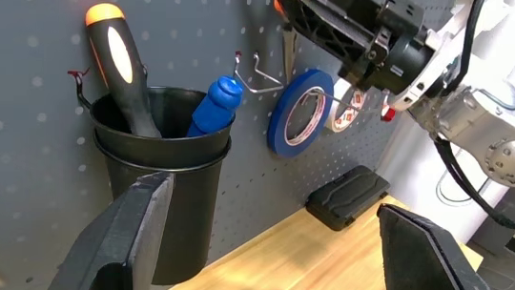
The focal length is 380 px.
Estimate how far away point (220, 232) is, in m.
0.493
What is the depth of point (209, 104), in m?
0.207
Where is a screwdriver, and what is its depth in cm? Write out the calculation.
Position in the image: (114, 48)
Endpoints: (104, 79), (142, 65)
Size in the image = sqrt((142 - 104)^2 + (79 - 65)^2) = 40 px
Physical size: about 2.4 cm
Distance = focal length * physical size / size in the image = 380 * 2.4 / 40 = 22.8 cm
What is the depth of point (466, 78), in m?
0.327
